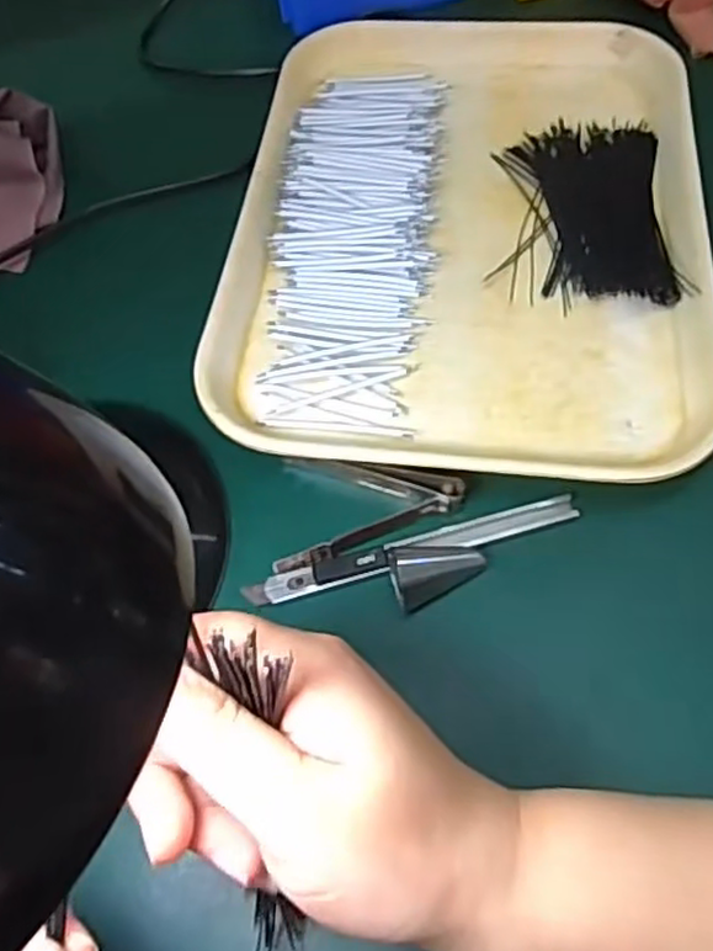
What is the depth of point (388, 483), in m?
0.32
